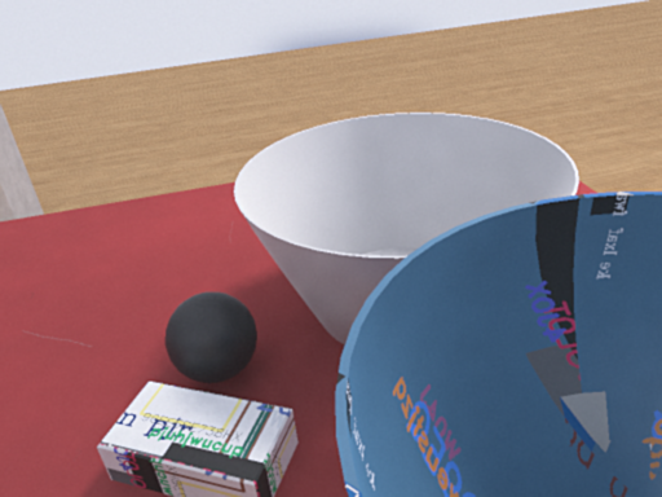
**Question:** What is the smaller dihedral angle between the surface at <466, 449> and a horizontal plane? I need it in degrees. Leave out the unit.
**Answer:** 58

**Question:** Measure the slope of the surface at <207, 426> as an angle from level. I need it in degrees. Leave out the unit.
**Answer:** 0

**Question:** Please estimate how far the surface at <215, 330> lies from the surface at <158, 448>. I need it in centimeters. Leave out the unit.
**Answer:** 5.1

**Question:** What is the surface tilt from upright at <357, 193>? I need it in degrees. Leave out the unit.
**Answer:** 22

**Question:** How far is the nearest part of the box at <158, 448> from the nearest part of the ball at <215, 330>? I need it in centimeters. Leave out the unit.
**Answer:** 1.0

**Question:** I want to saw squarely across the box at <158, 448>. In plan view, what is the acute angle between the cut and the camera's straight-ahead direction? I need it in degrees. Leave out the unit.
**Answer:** 18

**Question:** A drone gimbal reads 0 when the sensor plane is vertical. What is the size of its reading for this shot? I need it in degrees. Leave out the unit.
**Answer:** 31

